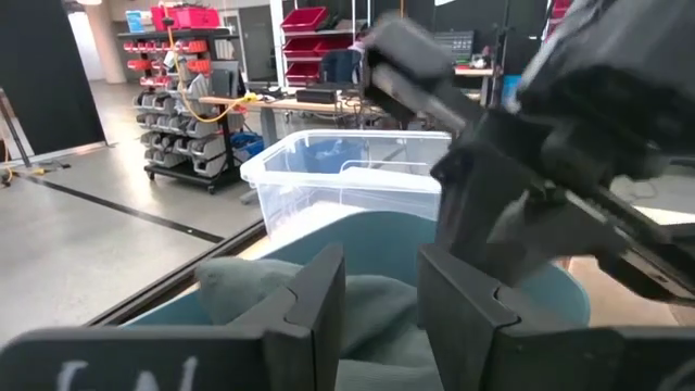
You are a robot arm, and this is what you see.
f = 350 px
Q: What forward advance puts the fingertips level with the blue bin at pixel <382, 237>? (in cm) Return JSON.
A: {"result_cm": 17.8}
